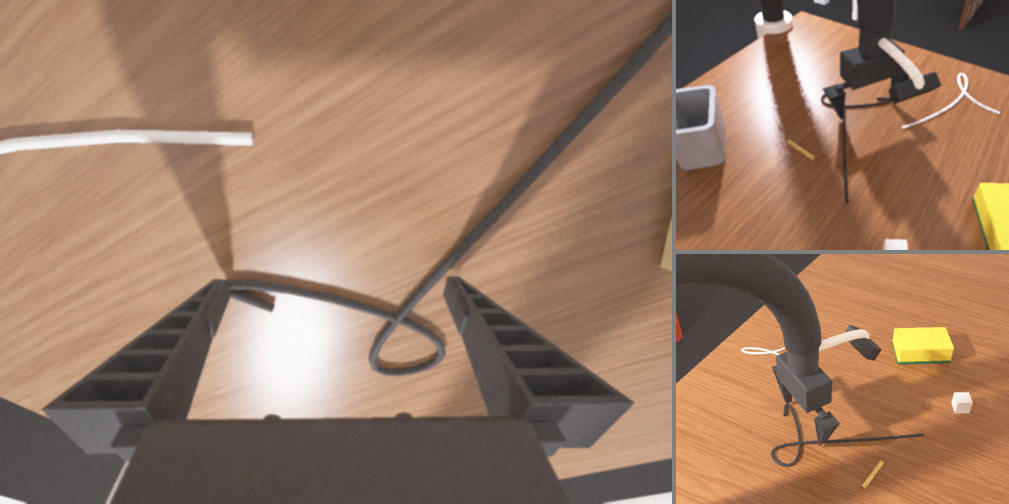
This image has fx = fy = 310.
further back: point (287, 269) or point (104, 84) ... Point (287, 269).
depth to point (465, 16) ... 9.5 cm.
point (582, 245) vs point (250, 172) farther ... Point (582, 245).
point (465, 362) distance to camera ... 19.6 cm.
depth to point (122, 72) ... 10.3 cm.
